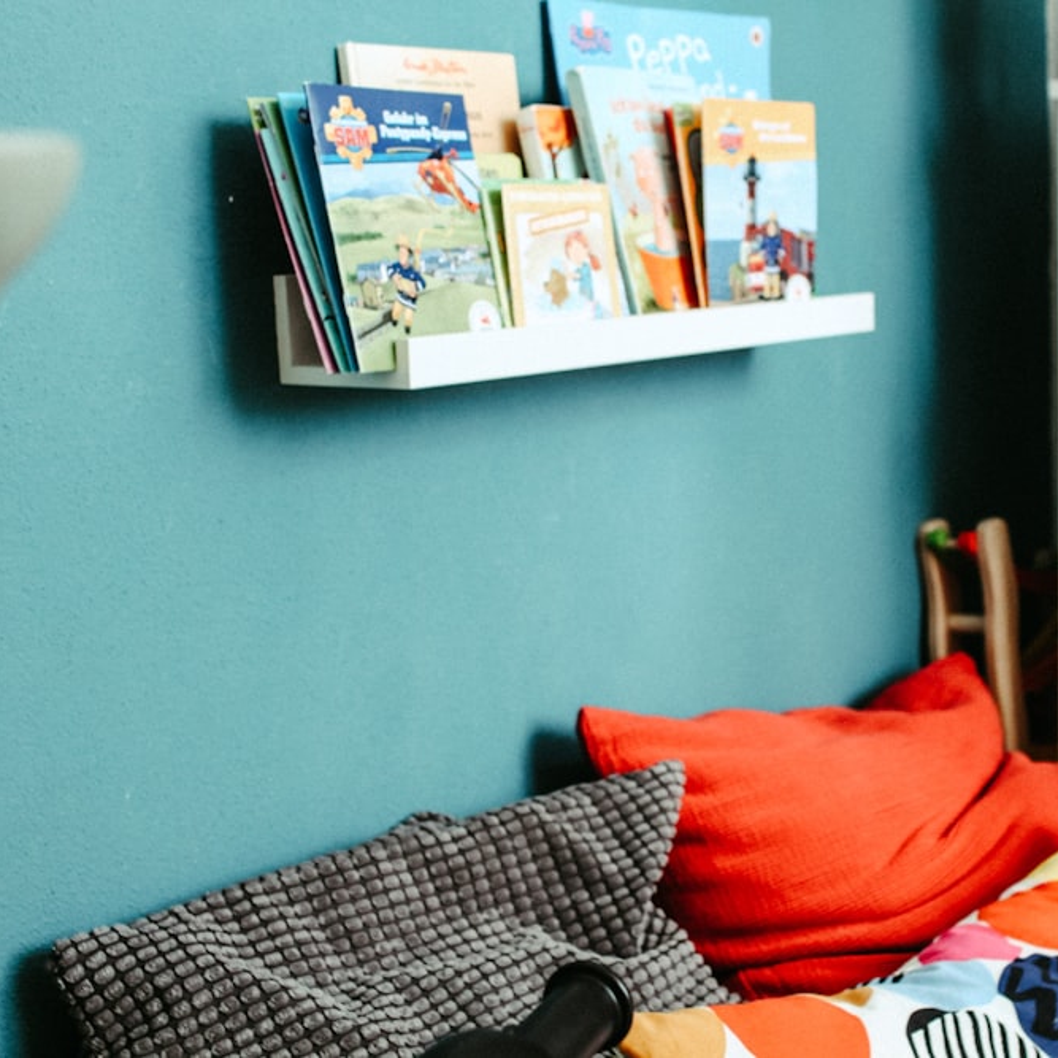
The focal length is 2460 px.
the red linen pillow near x=855, y=825 or the children's book near x=400, y=214 nearer to camera
Reply in plain English.
Answer: Looks like the children's book.
Along the viewing direction, how far away is the white painted shelf edge near x=575, y=343? Reply in plain English.
Answer: The camera is 1.82 metres from the white painted shelf edge near x=575, y=343.
